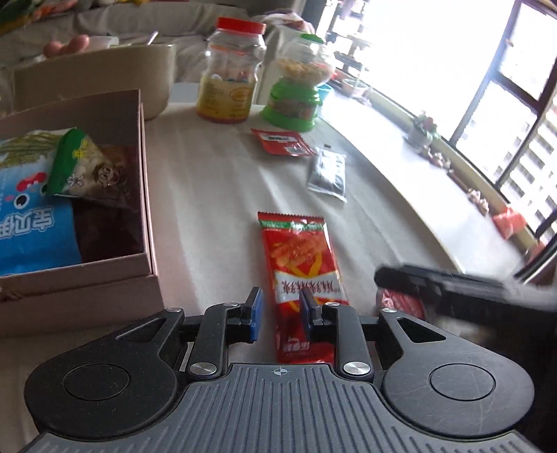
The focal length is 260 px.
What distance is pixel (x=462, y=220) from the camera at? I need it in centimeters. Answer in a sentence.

Pixel (x=462, y=220) lies at roughly 159.0 centimeters from the camera.

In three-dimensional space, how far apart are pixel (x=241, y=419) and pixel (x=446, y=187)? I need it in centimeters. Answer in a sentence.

From pixel (x=241, y=419) to pixel (x=446, y=187) it is 236.8 centimeters.

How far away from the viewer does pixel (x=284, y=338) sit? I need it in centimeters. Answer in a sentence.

From where the picture was taken, pixel (x=284, y=338) is about 15.0 centimeters away.

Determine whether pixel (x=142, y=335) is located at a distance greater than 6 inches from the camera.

no

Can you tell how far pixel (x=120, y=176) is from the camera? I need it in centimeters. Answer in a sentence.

The distance between the lens and pixel (x=120, y=176) is 16.0 centimeters.

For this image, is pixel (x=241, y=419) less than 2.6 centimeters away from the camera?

no

